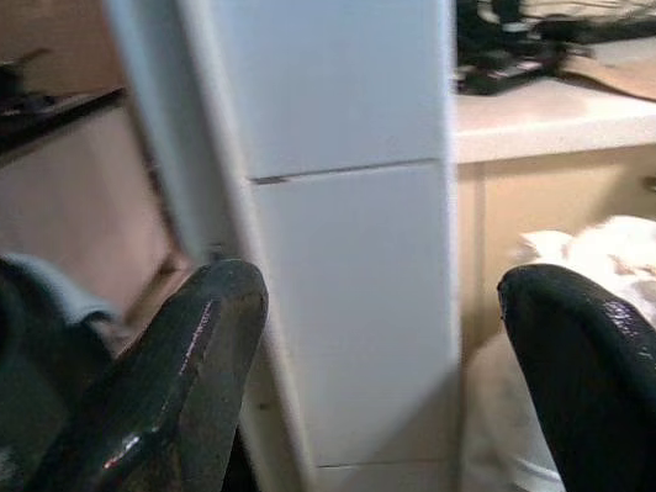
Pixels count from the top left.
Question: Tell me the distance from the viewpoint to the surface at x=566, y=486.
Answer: 7.7 centimeters

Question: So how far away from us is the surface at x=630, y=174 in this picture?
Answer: 56.2 centimeters

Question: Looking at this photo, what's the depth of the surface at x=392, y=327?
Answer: 40.0 centimeters

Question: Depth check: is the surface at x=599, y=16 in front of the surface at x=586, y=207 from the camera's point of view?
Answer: no

